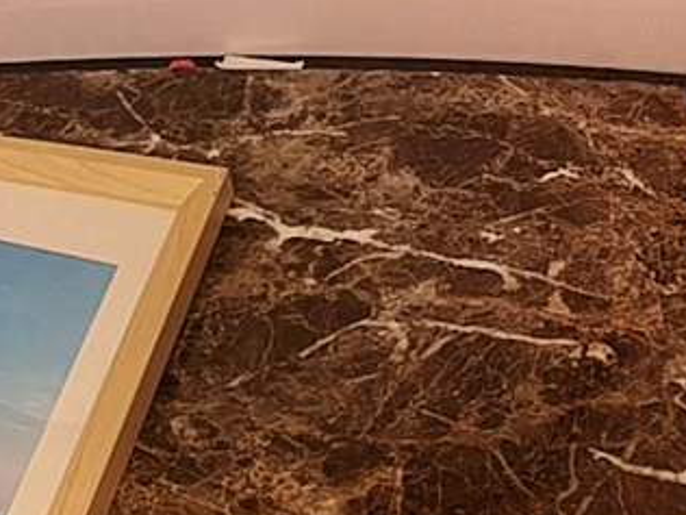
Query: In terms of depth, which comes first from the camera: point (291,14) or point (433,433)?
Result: point (433,433)
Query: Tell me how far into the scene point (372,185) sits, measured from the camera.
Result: 44.8 cm
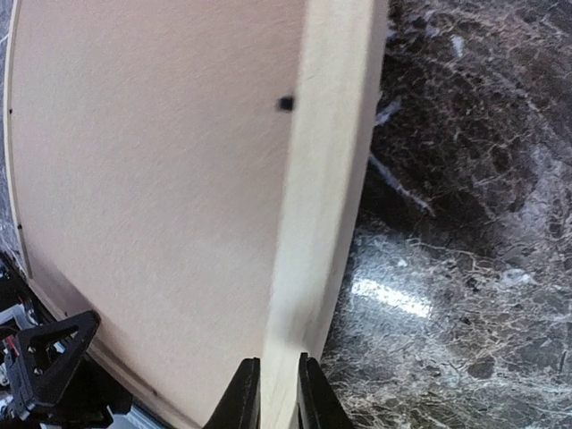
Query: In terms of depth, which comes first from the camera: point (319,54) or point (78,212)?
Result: point (319,54)
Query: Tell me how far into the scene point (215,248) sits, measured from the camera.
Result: 15.8 cm
